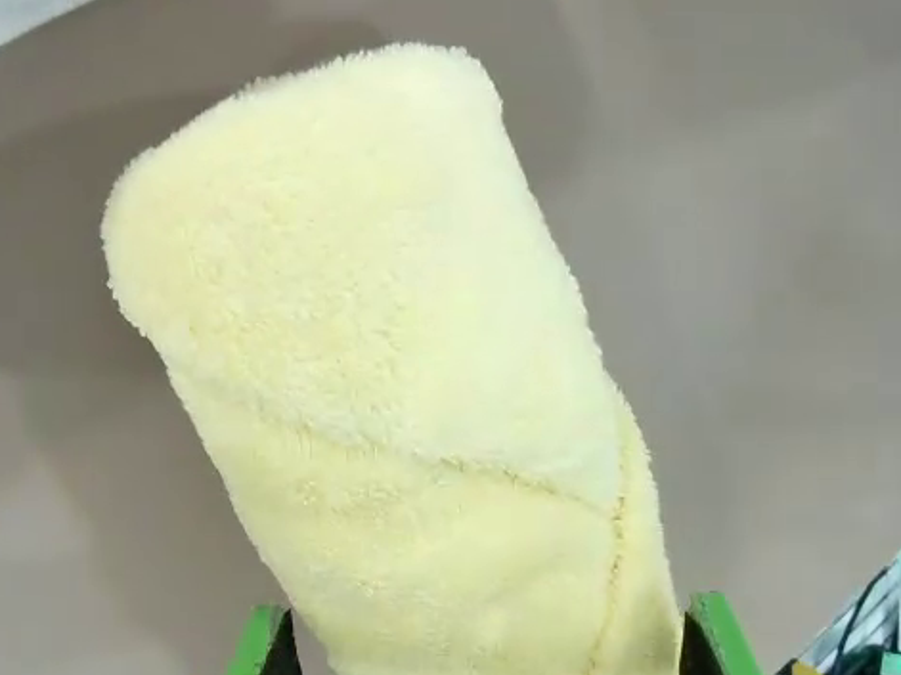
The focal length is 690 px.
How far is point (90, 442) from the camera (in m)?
0.15
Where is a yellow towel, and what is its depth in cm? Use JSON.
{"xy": [425, 473], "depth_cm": 11.6}
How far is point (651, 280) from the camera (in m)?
0.21
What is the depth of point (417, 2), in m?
0.16
